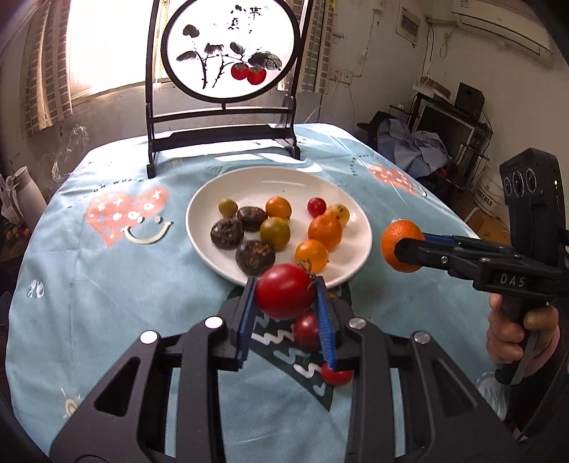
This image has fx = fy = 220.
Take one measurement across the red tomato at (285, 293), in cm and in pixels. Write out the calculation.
True span ~ 3.1 cm
Edge pixels: (285, 263), (285, 319)
Apparent span = 319 - 263 = 56 px
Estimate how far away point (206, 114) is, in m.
0.422
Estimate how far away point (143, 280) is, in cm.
21.1
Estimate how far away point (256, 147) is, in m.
0.541
